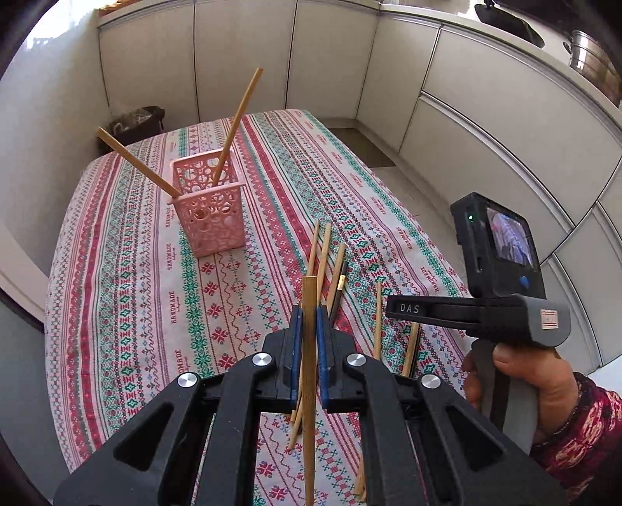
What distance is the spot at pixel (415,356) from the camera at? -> 22.2 cm
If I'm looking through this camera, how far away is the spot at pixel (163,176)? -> 34.8 cm
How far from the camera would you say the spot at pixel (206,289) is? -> 24.8 cm
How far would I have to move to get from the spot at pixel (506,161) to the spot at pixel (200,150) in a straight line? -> 80.4 cm
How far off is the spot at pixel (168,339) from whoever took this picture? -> 20.4 cm
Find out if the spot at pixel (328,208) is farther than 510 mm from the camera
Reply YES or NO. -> NO
